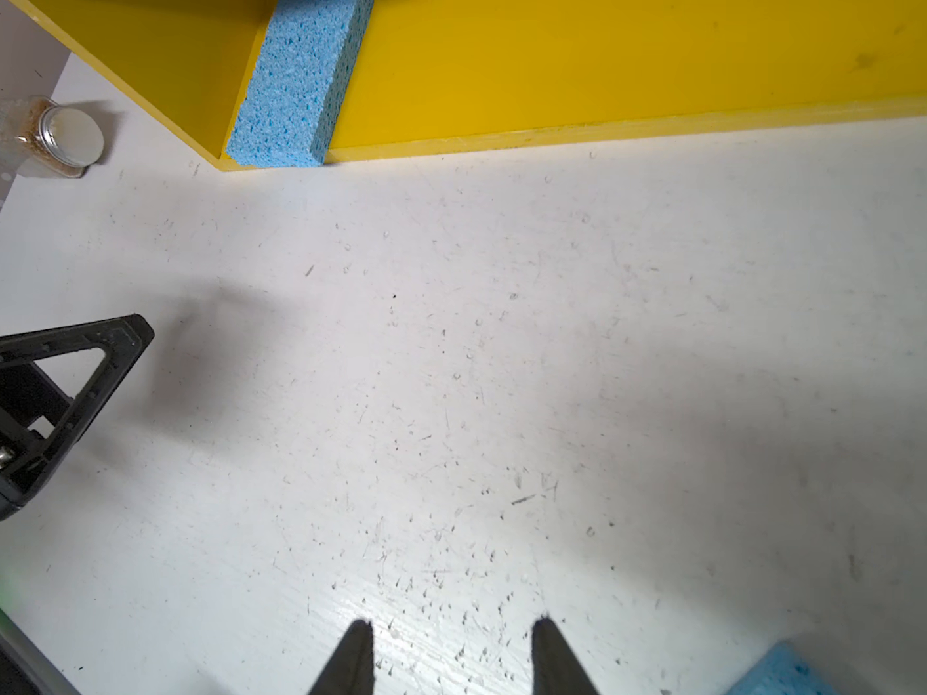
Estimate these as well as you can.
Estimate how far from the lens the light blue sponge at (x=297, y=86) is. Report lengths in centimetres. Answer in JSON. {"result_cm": 28.7}
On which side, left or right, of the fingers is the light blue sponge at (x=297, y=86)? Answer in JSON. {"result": "left"}
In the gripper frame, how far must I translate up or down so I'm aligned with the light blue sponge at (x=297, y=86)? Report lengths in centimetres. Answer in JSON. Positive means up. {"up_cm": 12.2}
